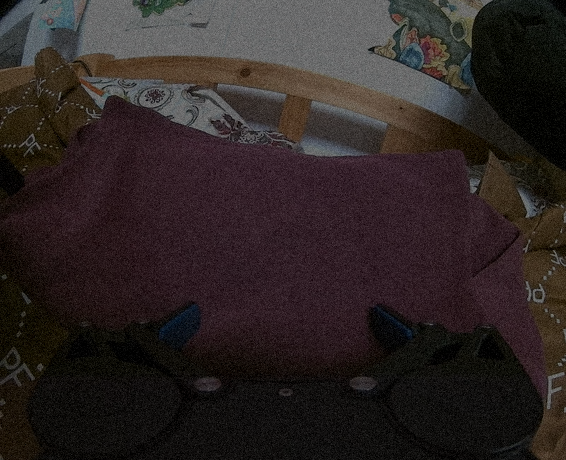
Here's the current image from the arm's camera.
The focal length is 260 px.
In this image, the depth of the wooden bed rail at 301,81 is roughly 16 inches.
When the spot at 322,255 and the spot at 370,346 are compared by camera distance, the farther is the spot at 322,255.
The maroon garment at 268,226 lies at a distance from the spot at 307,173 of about 2 inches.
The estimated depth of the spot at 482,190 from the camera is 8 inches.
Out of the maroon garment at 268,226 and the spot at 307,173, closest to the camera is the maroon garment at 268,226.
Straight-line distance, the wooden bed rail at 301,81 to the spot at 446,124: 11 inches.
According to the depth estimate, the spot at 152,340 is 3 inches from the camera.
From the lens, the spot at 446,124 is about 15 inches away.
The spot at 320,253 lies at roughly 6 inches from the camera.
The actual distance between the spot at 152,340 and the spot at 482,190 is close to 12 inches.
